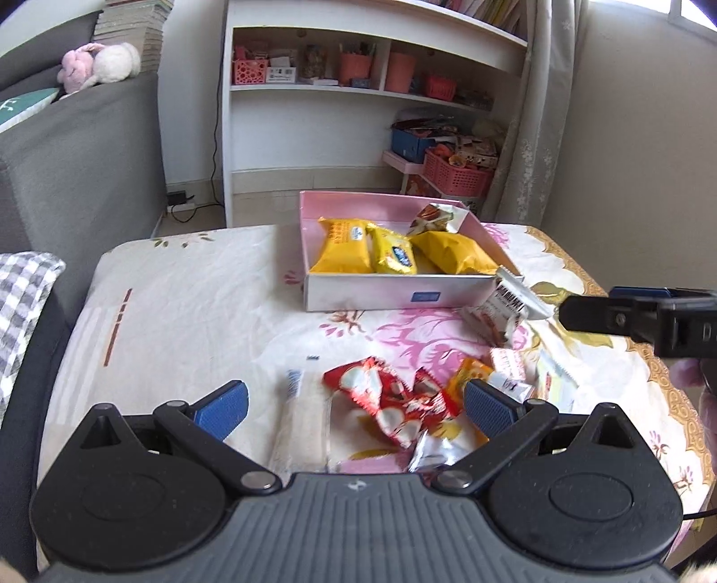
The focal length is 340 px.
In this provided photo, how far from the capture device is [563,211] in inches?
38.01

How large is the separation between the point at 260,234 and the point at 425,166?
88.9cm

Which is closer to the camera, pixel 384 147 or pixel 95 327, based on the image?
pixel 95 327

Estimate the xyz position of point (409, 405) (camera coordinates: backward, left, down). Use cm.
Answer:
(-23.5, -3.9, 7.3)

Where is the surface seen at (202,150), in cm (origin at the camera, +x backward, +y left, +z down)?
(-100.6, 54.5, -55.1)

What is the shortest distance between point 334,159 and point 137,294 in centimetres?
110.9

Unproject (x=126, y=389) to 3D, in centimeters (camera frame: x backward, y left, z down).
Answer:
(-23.4, 20.0, 7.4)

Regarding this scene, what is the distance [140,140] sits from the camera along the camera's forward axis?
661 mm

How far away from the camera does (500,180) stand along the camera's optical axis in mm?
936

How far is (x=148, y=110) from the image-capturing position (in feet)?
2.264

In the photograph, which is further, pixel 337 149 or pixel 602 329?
pixel 337 149

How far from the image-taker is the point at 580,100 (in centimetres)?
76.5

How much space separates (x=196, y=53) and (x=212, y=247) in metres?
0.896

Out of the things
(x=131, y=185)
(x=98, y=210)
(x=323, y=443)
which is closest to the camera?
(x=323, y=443)

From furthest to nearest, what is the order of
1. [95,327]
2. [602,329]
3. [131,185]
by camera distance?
[131,185] → [95,327] → [602,329]

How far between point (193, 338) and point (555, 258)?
0.564 metres

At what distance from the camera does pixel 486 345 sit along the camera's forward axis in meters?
0.329

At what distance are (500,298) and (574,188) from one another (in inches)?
35.82

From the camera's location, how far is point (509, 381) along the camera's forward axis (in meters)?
0.257

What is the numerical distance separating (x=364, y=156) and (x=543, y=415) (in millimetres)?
1359

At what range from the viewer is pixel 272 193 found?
1.238 meters

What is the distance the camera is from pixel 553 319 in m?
0.379

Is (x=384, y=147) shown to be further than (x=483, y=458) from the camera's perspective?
Yes
